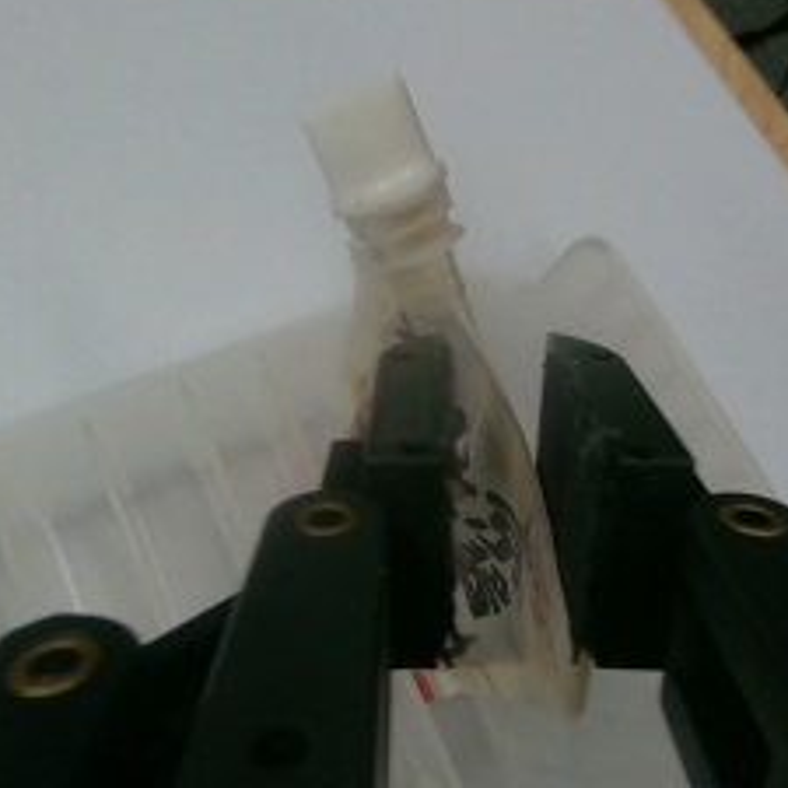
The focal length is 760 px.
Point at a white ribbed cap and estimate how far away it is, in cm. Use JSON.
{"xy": [379, 166], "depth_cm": 11.4}
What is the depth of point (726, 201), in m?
0.340
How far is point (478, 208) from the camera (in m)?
0.317
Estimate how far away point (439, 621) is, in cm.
8.0
